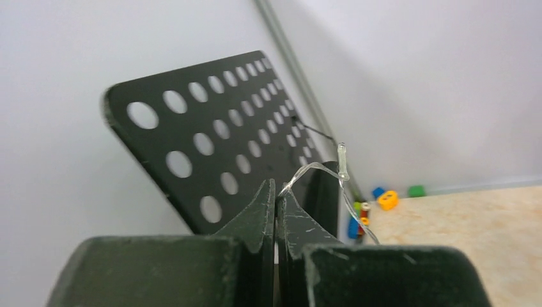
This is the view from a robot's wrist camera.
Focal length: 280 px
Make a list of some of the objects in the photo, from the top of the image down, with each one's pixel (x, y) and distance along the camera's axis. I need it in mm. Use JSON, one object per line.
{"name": "black perforated stand", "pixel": [208, 135], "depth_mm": 256}
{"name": "green toy block", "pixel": [418, 190], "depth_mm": 862}
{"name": "yellow toy block", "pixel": [388, 200], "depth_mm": 869}
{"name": "blue toy block", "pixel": [353, 224], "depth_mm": 886}

